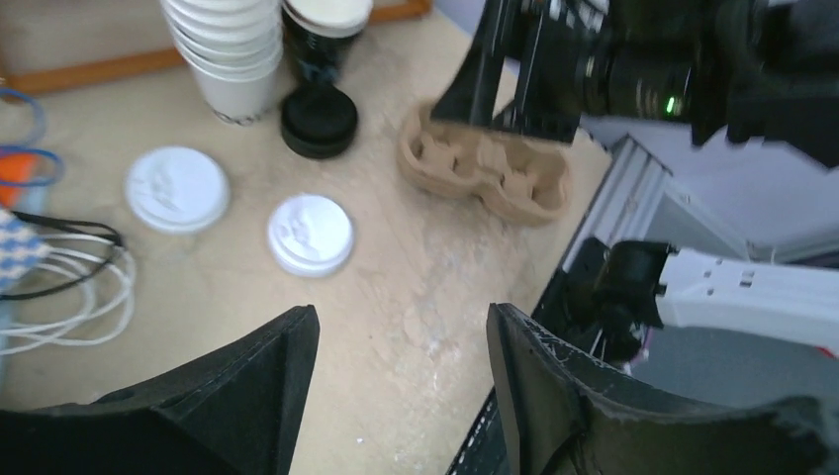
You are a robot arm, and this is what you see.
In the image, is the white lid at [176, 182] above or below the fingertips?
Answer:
above
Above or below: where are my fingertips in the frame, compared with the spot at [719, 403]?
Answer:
above
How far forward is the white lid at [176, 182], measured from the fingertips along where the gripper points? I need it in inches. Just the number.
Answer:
9.5
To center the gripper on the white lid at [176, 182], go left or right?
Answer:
left
